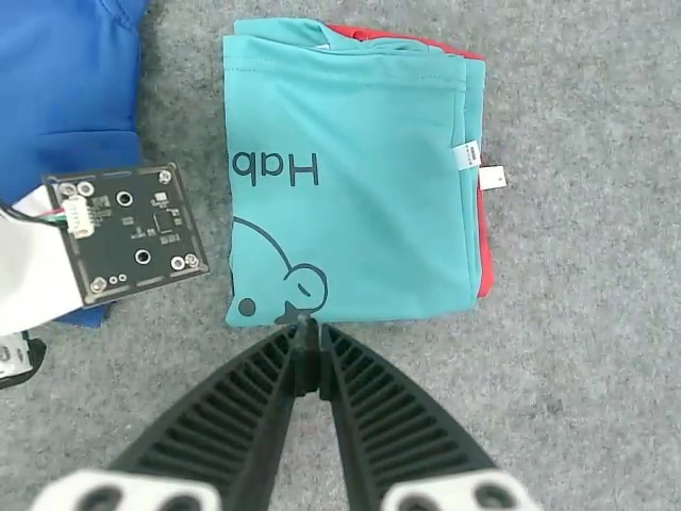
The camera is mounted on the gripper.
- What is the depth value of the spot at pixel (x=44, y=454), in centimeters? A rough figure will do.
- Approx. 26 centimeters
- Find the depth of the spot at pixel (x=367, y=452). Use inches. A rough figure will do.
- Approx. 3 inches
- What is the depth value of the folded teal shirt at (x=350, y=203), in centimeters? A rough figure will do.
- Approx. 27 centimeters
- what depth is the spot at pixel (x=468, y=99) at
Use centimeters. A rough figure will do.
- Approx. 28 centimeters
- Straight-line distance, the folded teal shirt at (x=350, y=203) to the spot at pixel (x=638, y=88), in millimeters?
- Approx. 261 millimeters
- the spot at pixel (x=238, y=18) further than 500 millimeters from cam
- No
